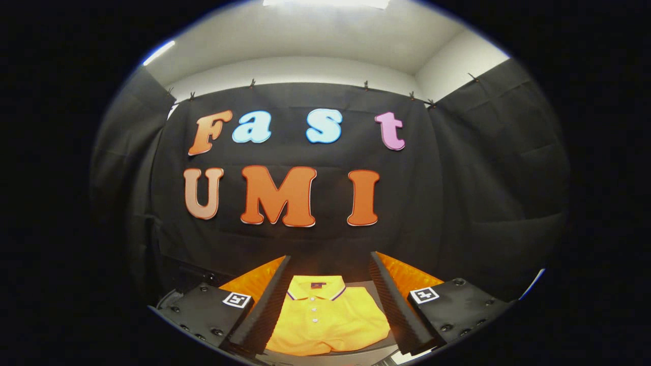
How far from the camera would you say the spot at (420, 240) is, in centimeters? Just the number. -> 81.6
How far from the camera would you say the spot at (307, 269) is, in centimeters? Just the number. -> 73.9
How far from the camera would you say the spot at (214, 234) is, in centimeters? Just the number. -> 70.0
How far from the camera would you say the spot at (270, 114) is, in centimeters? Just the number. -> 83.2
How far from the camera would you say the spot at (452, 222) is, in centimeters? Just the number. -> 75.3
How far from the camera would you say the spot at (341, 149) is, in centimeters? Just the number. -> 83.7
